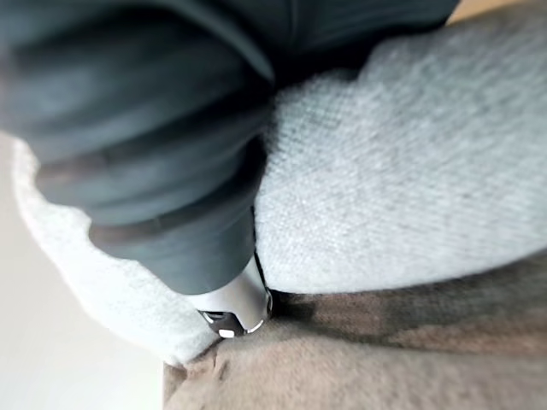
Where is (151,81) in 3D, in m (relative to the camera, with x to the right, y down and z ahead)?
(-0.016, -0.019, 0.036)

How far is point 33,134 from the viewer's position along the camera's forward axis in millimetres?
40

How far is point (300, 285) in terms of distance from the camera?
0.079 m

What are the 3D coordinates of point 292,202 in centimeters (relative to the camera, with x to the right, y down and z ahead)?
(0.7, -0.4, 6.7)

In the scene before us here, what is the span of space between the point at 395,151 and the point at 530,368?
64 millimetres

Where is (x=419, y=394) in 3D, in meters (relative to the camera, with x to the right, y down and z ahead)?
(0.039, 0.045, 0.066)

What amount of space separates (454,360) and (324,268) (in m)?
0.043

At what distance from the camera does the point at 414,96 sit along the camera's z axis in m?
0.054

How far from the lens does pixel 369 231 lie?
0.062 metres

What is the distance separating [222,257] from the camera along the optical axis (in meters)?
0.062

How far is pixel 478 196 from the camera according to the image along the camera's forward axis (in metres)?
0.067

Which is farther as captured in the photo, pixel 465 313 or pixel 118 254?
pixel 465 313

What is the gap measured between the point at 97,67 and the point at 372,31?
0.158 feet

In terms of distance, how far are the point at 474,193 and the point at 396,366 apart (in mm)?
51

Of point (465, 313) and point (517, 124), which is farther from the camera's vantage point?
point (465, 313)

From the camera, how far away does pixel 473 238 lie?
76 mm

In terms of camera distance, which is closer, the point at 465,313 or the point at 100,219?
the point at 100,219

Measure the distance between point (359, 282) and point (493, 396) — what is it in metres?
0.040

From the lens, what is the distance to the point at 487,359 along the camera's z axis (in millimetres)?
68

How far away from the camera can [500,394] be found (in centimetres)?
6.2

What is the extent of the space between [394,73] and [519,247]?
60mm
